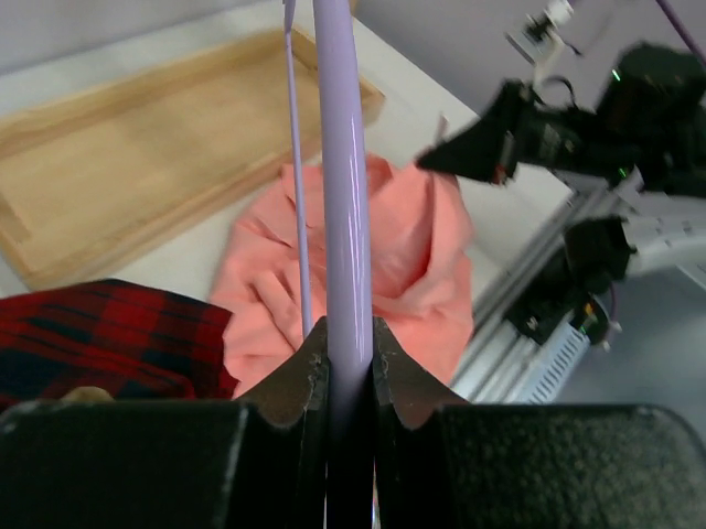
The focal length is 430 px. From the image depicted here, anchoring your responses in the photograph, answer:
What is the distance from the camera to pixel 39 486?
3.1cm

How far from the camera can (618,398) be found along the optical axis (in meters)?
0.597

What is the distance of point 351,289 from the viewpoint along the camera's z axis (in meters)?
0.104

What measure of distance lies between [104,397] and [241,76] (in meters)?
0.608

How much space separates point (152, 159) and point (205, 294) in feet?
0.716

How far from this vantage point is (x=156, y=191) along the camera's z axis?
0.567m

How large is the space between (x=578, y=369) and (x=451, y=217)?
0.309 meters

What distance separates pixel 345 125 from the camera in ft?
0.376

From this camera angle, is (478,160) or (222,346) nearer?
(222,346)

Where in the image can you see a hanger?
(342,220)

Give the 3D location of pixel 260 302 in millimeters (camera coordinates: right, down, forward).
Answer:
(-116, 42, 520)

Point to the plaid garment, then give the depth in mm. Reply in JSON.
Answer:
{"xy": [99, 331], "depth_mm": 334}

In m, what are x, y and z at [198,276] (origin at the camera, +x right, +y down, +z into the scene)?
(-0.196, 0.010, 0.532)

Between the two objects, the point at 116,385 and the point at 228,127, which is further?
the point at 228,127

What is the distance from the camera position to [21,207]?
1.644ft

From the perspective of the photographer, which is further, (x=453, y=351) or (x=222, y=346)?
(x=453, y=351)

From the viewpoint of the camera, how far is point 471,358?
1.879 ft

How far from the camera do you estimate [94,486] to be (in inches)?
1.21

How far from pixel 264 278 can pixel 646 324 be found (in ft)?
1.969
